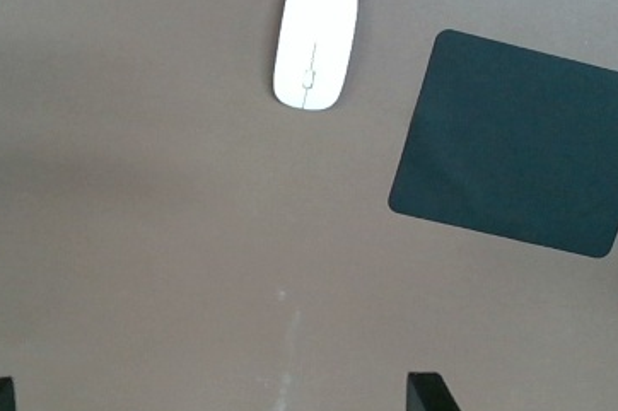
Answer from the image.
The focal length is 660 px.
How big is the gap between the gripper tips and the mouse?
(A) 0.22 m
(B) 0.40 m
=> B
